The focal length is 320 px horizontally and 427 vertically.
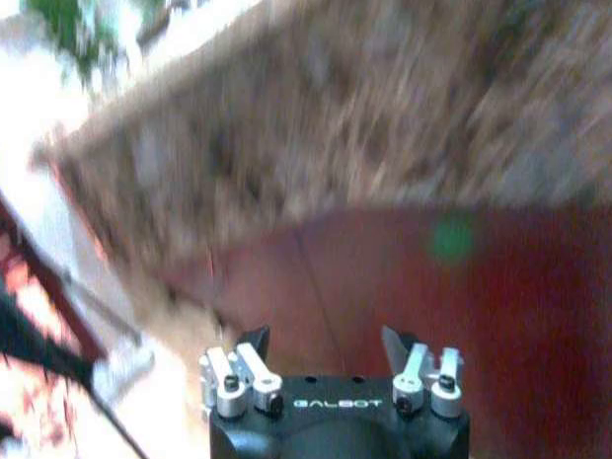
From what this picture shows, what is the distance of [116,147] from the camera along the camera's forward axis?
0.454m

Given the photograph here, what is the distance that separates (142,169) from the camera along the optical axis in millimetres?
472

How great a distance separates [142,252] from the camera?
578 mm

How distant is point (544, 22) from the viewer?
0.208 meters

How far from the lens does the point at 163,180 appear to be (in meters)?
0.476

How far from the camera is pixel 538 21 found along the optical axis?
0.210 metres
